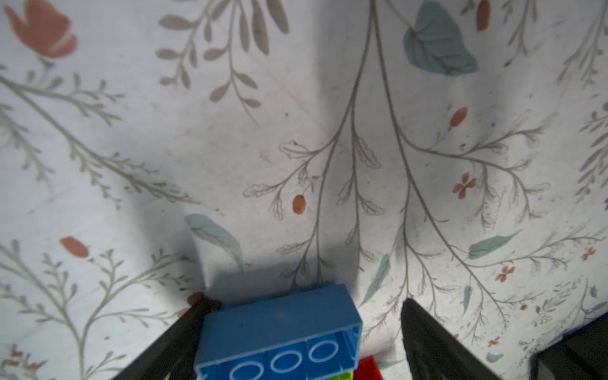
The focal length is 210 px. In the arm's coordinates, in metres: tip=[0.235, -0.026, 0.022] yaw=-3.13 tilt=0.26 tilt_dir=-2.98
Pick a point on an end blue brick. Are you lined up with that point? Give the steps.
End blue brick: at (279, 329)
Going straight down, the gripper lands at: (303, 309)
Offset right in the image ≈ -0.013 m
Offset up in the image ≈ 0.006 m, ignoring height (the point only appears below the landing spot because of the viewpoint)
Image right, in the arm's axes = (cos(yaw), sin(yaw)) = (cos(-3.13), sin(-3.13)) = (-1.000, -0.012)
Image up, in the arm's axes = (-sin(yaw), cos(yaw)) = (0.012, -1.000)
Move = offset right × image right + offset up × image up = -0.013 × (-1.000, -0.012) + 0.006 × (0.012, -1.000) = (0.013, -0.006) m
Target = tip + move = (0.235, -0.026) + (0.013, -0.006) = (0.248, -0.032) m
Distance to move = √(0.013² + (-0.006)²) = 0.014 m
Lined up (within 0.02 m)? 0.014 < 0.02, so yes
